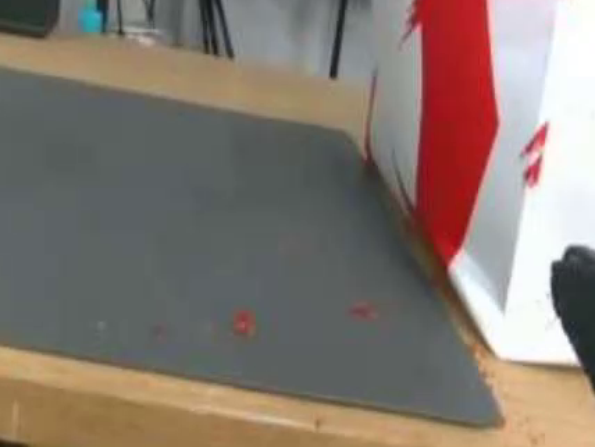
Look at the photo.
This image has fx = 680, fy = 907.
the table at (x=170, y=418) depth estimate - 0.24 m
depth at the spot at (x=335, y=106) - 0.79 m
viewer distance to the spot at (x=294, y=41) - 3.02 m
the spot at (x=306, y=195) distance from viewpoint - 0.47 m
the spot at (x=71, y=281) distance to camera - 0.30 m
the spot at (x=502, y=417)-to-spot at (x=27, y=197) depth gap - 0.09 m
